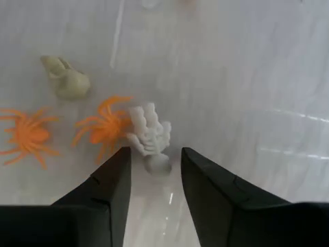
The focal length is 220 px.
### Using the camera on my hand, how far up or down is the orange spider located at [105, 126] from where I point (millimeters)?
Just 15 mm up.

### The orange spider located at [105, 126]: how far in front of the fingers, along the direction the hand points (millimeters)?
8 mm ahead.

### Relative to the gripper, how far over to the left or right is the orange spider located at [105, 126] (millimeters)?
Roughly 28 mm to the left.

